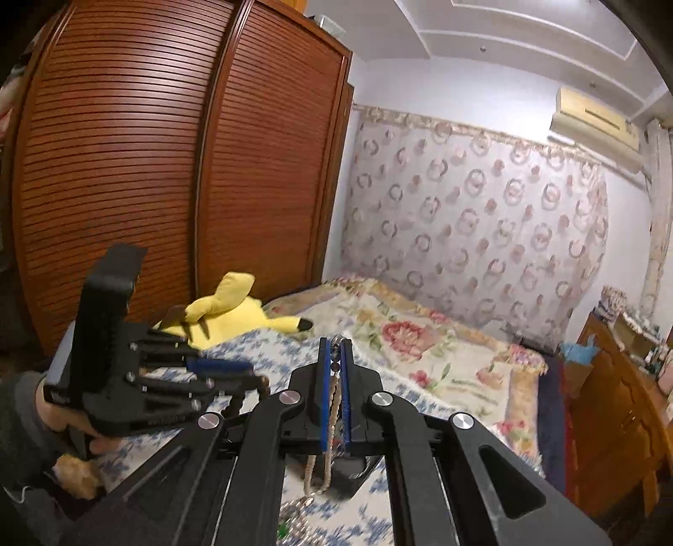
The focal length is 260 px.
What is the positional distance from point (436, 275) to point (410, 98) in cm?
159.8

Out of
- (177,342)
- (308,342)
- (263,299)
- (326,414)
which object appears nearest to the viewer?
(326,414)

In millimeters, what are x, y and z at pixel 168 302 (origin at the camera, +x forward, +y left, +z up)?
(851, 647, -73)

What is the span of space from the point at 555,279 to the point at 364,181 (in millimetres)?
1830

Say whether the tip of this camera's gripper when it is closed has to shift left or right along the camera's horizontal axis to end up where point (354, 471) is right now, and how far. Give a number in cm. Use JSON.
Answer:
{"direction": "right", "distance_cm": 2.5}

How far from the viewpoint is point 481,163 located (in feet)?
5.331

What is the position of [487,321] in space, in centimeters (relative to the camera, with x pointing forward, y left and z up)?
(187.5, -126.3, -31.7)

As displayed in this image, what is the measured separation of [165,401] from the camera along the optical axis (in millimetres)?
132

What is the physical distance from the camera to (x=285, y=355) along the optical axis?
0.522 m

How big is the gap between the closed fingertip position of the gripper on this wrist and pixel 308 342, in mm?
792

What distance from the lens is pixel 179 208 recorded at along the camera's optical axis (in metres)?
0.773

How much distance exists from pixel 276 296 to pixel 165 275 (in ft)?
2.074

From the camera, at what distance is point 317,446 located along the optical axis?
6.7 centimetres

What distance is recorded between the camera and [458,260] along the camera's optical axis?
6.309 ft

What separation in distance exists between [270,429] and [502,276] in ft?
7.024

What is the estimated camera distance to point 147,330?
0.192 metres

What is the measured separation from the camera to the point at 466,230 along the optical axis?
6.006 feet

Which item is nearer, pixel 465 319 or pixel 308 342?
pixel 308 342

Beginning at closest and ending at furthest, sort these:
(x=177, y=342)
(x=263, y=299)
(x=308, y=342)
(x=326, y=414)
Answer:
(x=326, y=414) < (x=177, y=342) < (x=308, y=342) < (x=263, y=299)

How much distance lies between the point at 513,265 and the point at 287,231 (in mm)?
1672

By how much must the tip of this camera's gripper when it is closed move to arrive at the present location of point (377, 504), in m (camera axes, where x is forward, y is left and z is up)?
(0.118, -0.054, -0.257)

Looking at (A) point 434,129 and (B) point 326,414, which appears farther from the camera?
(A) point 434,129

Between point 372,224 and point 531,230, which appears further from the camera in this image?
point 372,224

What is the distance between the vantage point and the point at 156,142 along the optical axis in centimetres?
59.5

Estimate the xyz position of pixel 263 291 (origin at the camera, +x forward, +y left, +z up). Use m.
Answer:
(1.256, 0.357, -0.039)

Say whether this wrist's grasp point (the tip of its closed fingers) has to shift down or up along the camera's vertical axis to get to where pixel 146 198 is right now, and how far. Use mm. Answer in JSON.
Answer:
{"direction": "up", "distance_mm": 316}

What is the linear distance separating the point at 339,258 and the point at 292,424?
2496 millimetres
